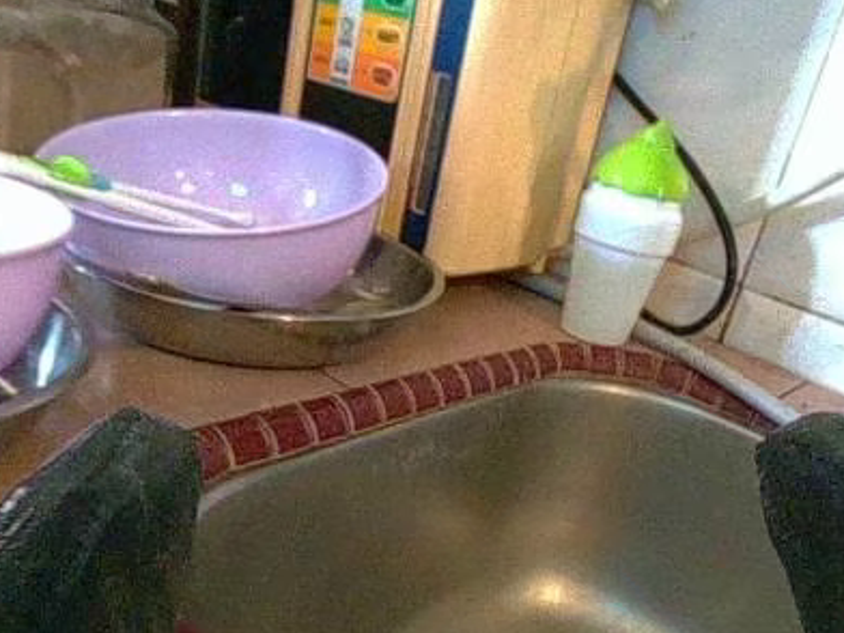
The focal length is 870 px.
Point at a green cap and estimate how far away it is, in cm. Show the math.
Location: (646, 169)
Edge pixels: (608, 185), (679, 158)
Apparent size = √((679 - 608)² + (185 - 158)²) = 76 px
Real size ≈ 3.8 cm
Depth = focal length × real size / apparent size = 870 × 3.8 / 76 = 43.5 cm
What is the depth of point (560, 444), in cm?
45.4
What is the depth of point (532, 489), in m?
0.457
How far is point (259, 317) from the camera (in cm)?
32.6
